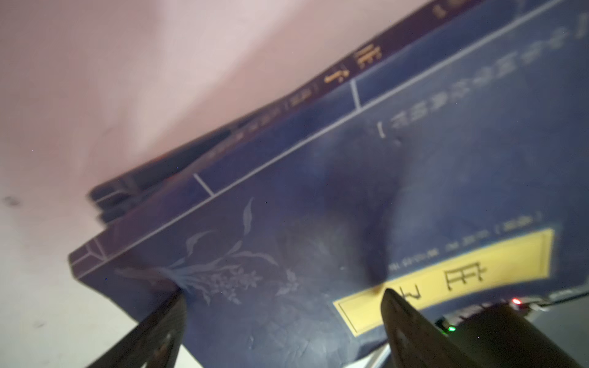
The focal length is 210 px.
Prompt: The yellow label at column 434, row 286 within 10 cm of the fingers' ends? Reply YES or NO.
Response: YES.

